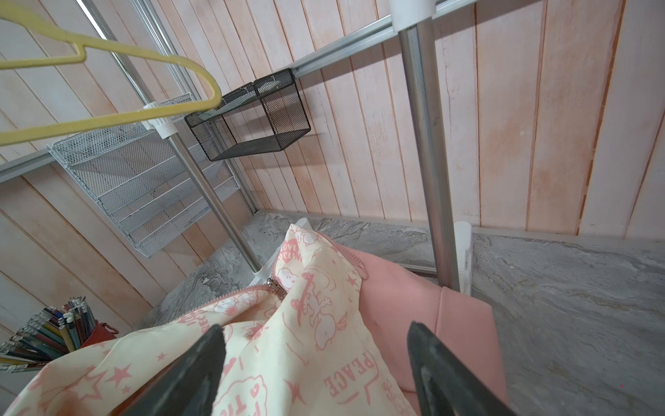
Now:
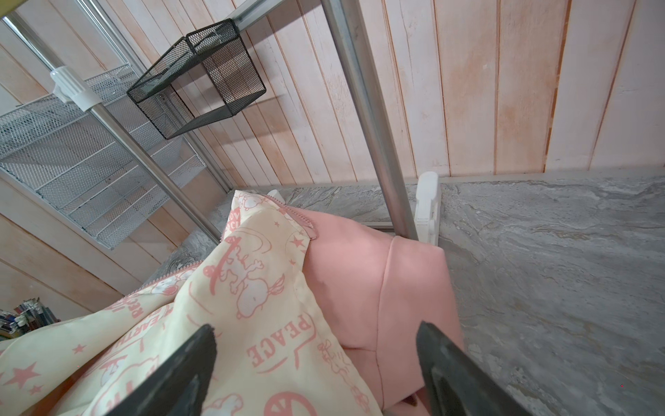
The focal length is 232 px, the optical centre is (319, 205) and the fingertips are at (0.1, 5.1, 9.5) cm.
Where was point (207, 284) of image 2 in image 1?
[295, 316]
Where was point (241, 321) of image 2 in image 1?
[318, 352]
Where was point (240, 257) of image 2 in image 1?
[315, 293]
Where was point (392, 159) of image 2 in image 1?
[447, 217]
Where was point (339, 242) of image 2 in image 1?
[390, 285]
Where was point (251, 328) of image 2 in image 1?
[325, 360]
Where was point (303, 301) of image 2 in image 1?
[364, 339]
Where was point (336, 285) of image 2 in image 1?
[389, 327]
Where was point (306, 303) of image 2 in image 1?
[366, 342]
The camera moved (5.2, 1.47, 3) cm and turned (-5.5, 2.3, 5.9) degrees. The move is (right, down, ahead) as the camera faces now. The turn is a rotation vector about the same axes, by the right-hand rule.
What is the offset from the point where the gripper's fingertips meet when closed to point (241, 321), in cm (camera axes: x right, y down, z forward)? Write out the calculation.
Match in image 1: (318, 352)
Lens distortion: small
Without the rotation = (318, 352) rotated by (5.5, -2.3, -5.9) degrees = (322, 322)
Shift in x = 322 − 241 = 81 px
Pixels from centre = 322 − 319 = 3 px
Depth = (focal length × move right − pixels from centre × move ahead) / shift = (232 × 5.2 − 3 × 3) / 81 = (1206.4 − 9) / 81 = 1197.4 / 81 = 14.8 cm
Right of the camera ≈ -4.9 cm
Down from the camera ≈ 6.9 cm
From the fingertips = (right, down, depth) − fingertips = (-4.9, 6.9, 14.8) − (0.1, 5.1, 9.5) = (-5.0, 1.8, 5.3) cm
If I closed now, would that point be between the fingertips? no
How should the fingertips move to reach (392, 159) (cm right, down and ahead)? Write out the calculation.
Match in image 1: (447, 217)
Lens distortion: small
Without the rotation = (447, 217) rotated by (5.5, -2.3, -5.9) degrees = (435, 182)
Shift in x = 435 − 392 = 43 px
Pixels from centre = 435 − 319 = 116 px
Depth = (focal length × move right − pixels from centre × move ahead) / shift = (232 × 5.2 − 116 × 3) / 43 = (1206.4 − 348) / 43 = 858.4 / 43 = 20.0 cm
Right of the camera ≈ 6.3 cm
Down from the camera ≈ -3.6 cm
From the fingertips = (right, down, depth) − fingertips = (6.3, -3.6, 20.0) − (0.1, 5.1, 9.5) = (6.2, -8.7, 10.5) cm
If I closed now, would that point be between the fingertips? no
